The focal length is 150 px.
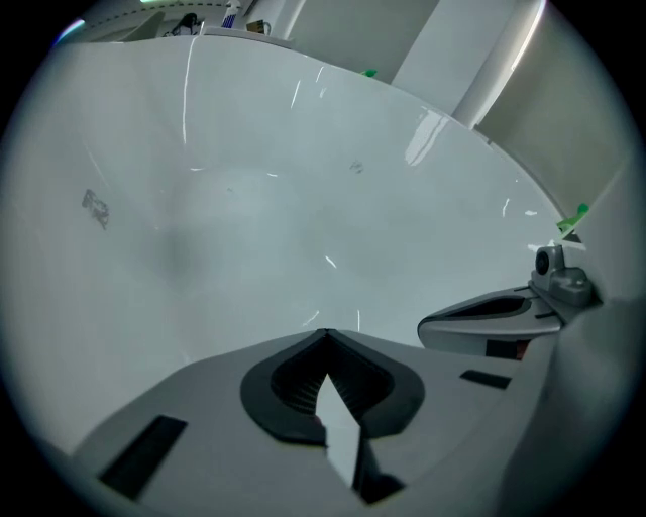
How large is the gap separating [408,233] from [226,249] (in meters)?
0.407

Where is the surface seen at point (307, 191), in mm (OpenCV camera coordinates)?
(-56, -224, 502)

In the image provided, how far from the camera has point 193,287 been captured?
25.2cm

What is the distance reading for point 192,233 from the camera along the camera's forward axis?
0.310 m

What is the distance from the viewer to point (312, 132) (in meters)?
0.431

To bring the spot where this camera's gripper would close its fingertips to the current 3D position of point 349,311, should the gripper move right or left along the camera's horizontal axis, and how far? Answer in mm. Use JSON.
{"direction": "right", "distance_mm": 53}

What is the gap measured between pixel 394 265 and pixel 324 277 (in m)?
0.168

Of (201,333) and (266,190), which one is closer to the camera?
(201,333)

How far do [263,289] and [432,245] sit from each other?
352 millimetres

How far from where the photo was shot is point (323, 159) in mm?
420

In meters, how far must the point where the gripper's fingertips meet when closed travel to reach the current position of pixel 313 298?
0.233

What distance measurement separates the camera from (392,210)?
30.2 cm

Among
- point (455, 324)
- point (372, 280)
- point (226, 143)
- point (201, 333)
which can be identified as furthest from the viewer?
point (226, 143)

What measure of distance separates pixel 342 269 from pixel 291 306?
162 mm

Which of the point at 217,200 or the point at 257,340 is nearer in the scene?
the point at 257,340

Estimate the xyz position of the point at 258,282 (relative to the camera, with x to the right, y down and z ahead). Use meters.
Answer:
(-0.141, 0.057, 0.316)

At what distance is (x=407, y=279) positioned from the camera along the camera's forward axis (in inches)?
12.11

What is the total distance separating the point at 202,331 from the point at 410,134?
0.546m

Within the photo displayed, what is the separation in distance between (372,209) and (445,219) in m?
0.158

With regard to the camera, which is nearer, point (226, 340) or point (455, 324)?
point (455, 324)

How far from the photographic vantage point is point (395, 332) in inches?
11.90

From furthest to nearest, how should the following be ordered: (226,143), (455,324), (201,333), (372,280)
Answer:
(226,143) > (372,280) > (201,333) > (455,324)

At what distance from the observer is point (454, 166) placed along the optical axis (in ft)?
0.617

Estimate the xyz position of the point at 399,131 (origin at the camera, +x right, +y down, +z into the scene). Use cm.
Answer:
(15.6, -25.7, 24.4)

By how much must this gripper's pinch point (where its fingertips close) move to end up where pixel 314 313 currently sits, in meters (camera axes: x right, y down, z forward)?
(-0.028, 0.071, 0.207)

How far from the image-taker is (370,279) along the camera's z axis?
365 millimetres

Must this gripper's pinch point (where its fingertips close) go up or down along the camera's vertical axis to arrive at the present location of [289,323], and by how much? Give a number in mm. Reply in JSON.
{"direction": "down", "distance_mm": 83}
